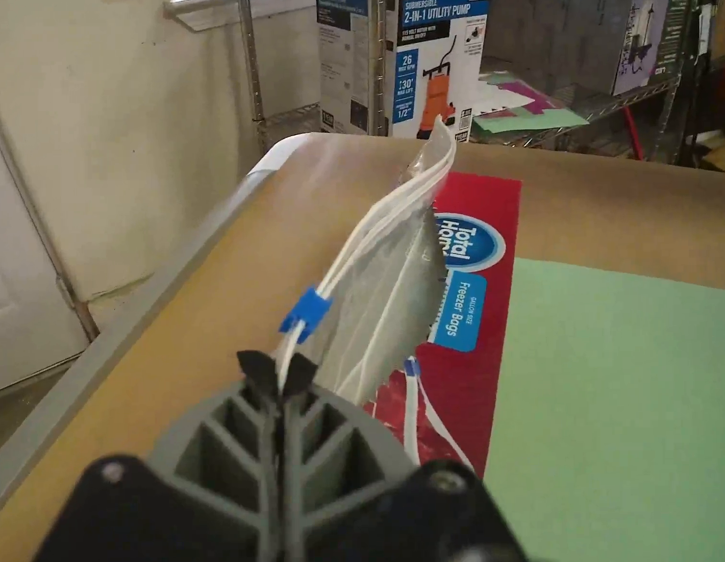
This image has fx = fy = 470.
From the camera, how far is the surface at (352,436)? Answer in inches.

~3.6 inches

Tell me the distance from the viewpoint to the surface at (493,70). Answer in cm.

~125.1 centimetres

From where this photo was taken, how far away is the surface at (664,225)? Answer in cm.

~39.7 centimetres

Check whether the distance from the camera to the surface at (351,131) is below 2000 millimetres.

yes

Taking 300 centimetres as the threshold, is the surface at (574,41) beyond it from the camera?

no

